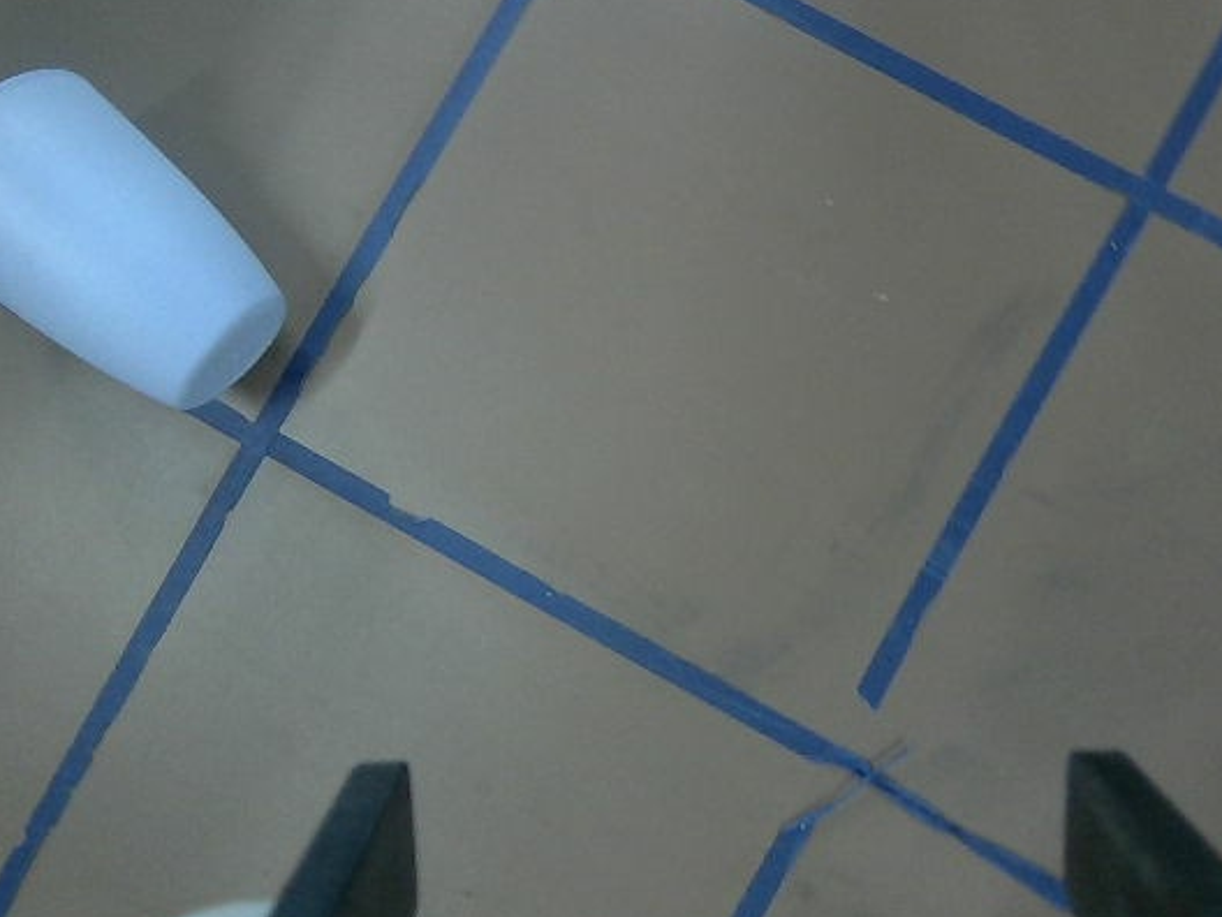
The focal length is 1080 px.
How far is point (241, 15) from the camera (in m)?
0.415
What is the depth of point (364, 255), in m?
0.407
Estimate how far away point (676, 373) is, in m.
0.399
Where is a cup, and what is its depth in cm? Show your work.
Location: (38, 188)
Opposite edges: (32, 325), (165, 158)
Size in pixels = sqrt((165 - 32)^2 + (325 - 158)^2) = 213 px
True size: about 7.1 cm
Distance from the camera = focal length * true size / size in pixels = 1080 * 7.1 / 213 = 36.0 cm
